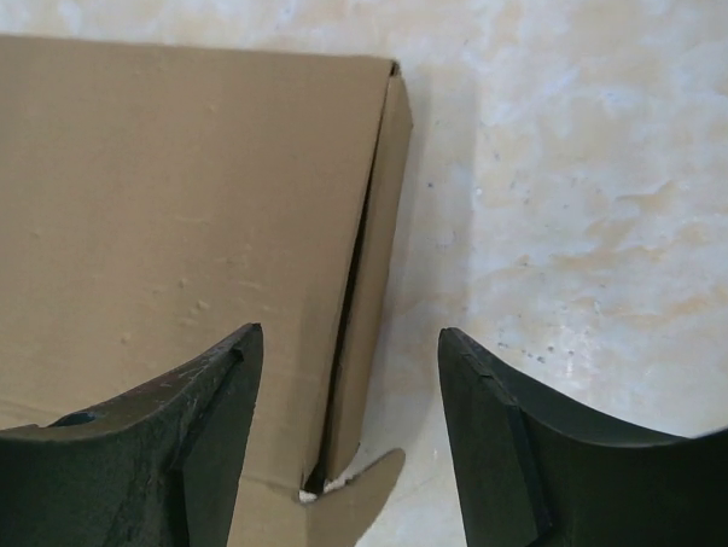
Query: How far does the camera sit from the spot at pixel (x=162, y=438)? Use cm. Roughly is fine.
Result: 7 centimeters
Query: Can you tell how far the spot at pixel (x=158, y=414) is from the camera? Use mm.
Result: 78 millimeters
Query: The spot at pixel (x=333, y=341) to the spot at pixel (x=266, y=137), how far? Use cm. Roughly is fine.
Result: 9 centimeters
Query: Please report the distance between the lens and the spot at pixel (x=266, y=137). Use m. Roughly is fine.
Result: 0.21 meters
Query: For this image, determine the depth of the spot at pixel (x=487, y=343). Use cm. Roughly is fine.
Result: 25 centimeters
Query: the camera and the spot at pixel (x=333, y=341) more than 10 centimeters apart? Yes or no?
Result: yes
